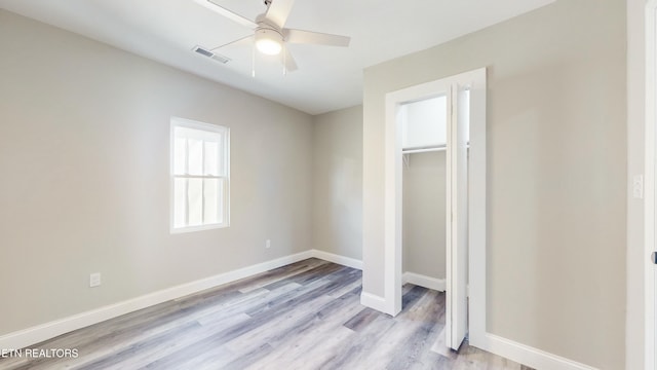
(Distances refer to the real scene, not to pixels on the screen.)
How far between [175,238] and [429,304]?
308 centimetres

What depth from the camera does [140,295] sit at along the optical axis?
2.73 metres

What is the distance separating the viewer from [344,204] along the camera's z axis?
14.5ft

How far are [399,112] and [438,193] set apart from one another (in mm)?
1279

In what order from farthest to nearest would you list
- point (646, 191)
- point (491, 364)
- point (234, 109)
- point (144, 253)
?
point (234, 109) → point (144, 253) → point (491, 364) → point (646, 191)

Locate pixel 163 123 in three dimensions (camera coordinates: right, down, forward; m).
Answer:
(-1.89, -0.70, 2.91)

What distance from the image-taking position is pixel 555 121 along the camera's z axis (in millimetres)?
1841

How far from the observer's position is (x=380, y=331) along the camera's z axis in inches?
93.9

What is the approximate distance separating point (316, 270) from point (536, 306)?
2.80 metres

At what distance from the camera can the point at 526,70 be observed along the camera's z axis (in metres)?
1.96

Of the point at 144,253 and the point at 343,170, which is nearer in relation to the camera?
the point at 144,253

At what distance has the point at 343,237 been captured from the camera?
4.41 meters

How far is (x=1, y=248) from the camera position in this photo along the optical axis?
78.5 inches

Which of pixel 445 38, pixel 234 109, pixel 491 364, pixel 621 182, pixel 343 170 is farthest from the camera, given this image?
pixel 343 170

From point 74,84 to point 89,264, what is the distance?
1683mm

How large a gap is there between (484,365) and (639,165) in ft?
5.44

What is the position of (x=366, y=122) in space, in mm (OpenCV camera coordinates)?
(443, -715, 2918)

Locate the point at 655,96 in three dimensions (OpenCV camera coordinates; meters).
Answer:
(1.66, -0.45, 1.28)

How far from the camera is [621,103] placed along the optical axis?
5.32 ft

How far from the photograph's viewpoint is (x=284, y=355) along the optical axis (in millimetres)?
2029

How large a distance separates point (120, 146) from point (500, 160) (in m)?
3.57

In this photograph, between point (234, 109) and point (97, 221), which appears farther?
point (234, 109)

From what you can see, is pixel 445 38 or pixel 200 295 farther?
pixel 200 295
